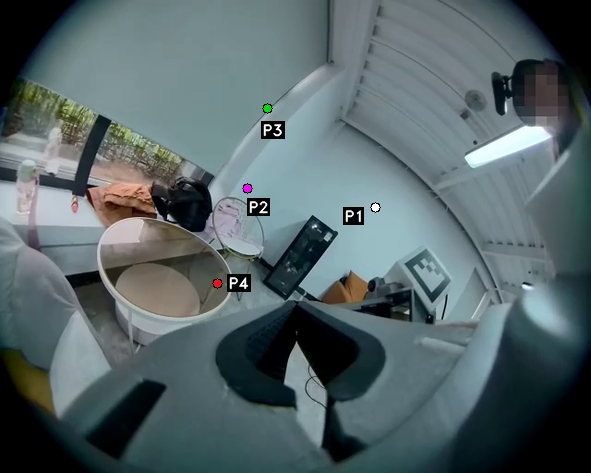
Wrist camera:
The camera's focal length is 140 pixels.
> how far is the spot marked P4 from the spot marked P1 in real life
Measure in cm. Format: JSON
{"estimate_cm": 233.4}
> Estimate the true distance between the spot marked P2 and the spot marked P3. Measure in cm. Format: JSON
{"estimate_cm": 77.9}
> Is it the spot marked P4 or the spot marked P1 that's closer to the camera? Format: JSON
{"estimate": "spot marked P4"}
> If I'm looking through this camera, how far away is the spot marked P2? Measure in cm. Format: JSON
{"estimate_cm": 127.4}
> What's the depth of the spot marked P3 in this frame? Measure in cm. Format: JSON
{"estimate_cm": 100.3}
